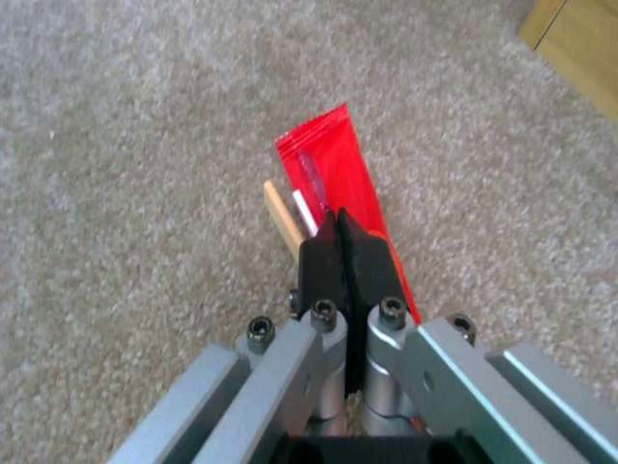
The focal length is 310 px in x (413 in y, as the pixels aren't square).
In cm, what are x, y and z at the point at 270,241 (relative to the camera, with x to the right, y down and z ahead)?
(-1.9, 0.4, 15.6)

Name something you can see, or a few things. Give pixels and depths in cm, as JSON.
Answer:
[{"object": "wooden stick", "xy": [282, 212], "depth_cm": 15.2}, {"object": "red wrapper", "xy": [335, 174], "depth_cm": 15.3}]

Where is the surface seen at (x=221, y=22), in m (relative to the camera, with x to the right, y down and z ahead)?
(-0.061, -0.107, 0.215)

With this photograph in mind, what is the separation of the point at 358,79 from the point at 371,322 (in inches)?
5.94

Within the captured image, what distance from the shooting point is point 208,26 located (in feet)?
0.694

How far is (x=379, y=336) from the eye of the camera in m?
0.091

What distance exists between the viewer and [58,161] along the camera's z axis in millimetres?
159

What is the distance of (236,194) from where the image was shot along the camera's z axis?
0.164 m

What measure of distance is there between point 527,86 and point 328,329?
23.1cm

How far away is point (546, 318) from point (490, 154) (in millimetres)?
80

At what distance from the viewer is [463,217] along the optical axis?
0.176 meters

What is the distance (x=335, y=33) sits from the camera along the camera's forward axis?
0.225 meters

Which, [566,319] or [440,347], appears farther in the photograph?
[566,319]

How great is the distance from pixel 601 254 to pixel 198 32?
0.266 m

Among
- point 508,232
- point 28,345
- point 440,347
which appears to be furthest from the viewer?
point 508,232

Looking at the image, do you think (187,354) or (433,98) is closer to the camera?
(187,354)

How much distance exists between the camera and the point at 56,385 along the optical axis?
12.1 cm

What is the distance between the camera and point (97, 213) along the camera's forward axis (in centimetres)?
15.1
